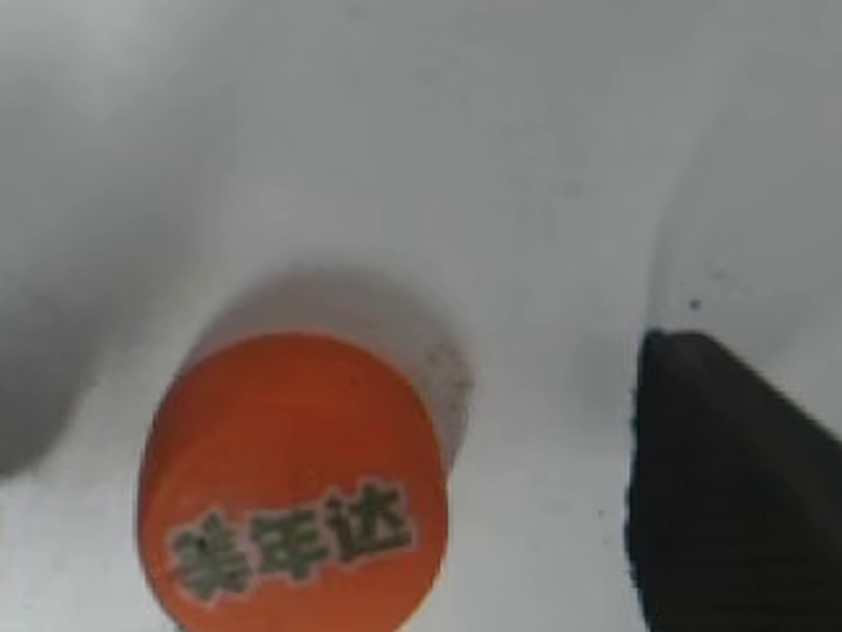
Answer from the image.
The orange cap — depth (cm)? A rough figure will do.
11 cm
